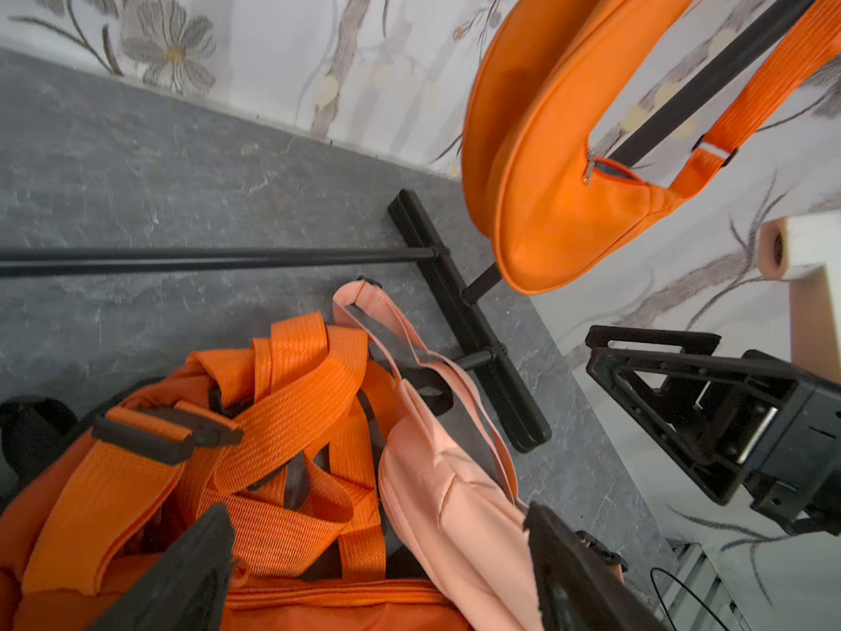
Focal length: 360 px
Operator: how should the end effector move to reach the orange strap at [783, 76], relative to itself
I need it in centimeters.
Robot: 23.7 right, then 11.2 up, then 18.5 forward
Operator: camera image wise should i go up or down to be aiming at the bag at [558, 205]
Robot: up
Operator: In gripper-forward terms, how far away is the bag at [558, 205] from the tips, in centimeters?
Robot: 18.6
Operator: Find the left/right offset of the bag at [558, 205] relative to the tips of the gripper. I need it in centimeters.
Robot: 12.1 right
